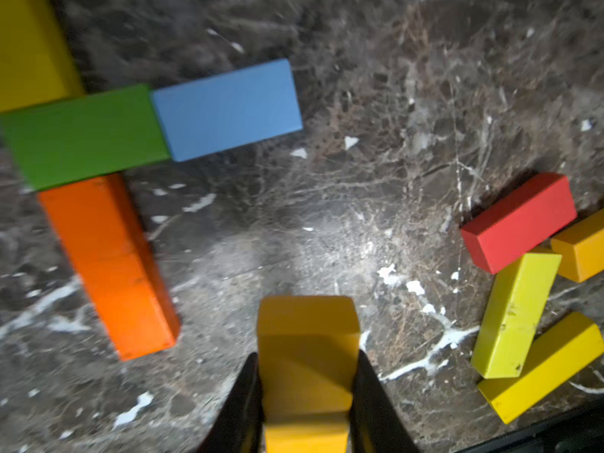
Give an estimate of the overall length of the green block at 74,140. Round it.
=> 0.06 metres.
